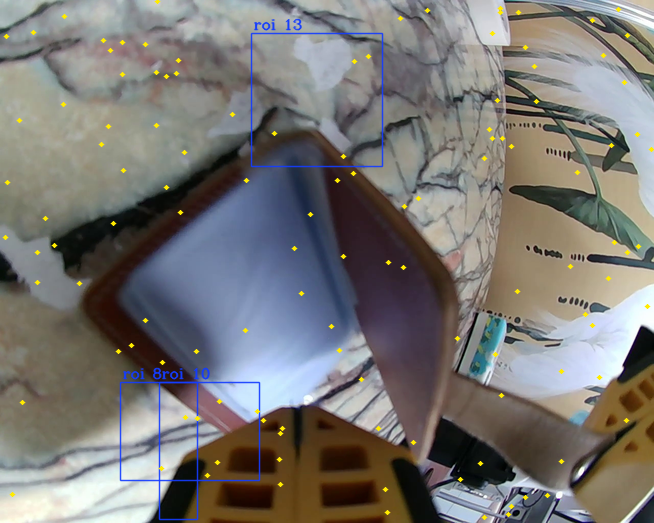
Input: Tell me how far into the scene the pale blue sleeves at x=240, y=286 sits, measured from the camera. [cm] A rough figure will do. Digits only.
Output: 11
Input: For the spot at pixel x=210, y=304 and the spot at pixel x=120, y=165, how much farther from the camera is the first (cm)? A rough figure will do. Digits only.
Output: 3
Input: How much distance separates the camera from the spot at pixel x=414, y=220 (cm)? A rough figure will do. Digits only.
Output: 21
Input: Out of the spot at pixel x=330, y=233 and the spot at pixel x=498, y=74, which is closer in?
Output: spot at pixel x=330, y=233
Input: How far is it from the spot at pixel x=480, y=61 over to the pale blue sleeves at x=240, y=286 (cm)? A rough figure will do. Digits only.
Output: 38
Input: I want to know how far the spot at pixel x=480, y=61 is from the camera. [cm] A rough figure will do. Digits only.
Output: 30
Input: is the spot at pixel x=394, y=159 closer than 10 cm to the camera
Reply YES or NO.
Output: NO.
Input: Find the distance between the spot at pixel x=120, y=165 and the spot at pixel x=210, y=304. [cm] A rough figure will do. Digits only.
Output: 5
